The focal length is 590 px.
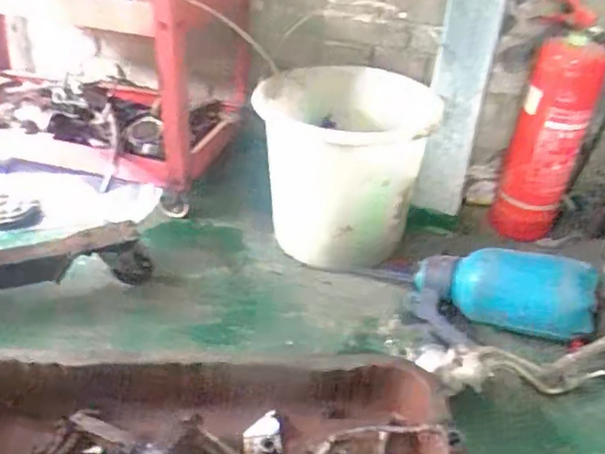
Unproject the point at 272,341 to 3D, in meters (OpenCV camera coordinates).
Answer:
(-0.048, 0.184, 0.952)

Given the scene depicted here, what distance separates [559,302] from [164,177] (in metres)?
0.728

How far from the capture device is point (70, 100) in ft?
4.353

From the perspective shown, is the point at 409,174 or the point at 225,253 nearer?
the point at 409,174

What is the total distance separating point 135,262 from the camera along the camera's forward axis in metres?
1.019

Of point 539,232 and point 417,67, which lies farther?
point 417,67

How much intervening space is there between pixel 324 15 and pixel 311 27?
39mm

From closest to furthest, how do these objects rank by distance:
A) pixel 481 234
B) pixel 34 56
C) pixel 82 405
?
pixel 82 405
pixel 481 234
pixel 34 56

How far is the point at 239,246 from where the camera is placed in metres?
1.175

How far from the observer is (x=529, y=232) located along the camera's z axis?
122.5 centimetres

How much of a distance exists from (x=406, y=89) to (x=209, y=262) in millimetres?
503

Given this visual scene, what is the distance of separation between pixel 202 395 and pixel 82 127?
73.8 centimetres

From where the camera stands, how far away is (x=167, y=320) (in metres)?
1.002

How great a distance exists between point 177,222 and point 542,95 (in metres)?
0.744

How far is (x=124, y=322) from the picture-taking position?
39.73 inches

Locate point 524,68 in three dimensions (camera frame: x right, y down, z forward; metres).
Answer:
(0.477, -0.340, 1.272)

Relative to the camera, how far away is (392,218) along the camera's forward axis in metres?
1.050

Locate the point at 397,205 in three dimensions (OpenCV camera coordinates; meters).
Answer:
(0.163, -0.037, 1.021)

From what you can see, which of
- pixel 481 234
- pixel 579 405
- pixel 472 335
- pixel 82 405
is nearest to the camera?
pixel 82 405

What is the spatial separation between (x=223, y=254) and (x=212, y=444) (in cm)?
46.0

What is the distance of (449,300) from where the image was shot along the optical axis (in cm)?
99.9

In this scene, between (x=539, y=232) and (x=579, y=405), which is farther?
(x=539, y=232)

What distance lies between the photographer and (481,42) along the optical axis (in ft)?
3.521
